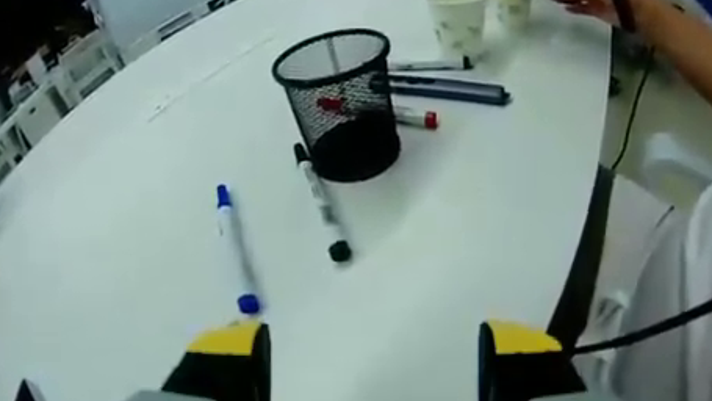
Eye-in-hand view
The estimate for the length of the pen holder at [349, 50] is 12.6 centimetres.
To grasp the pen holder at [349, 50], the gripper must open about 7.3 centimetres.
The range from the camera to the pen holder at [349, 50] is 26.4 centimetres.
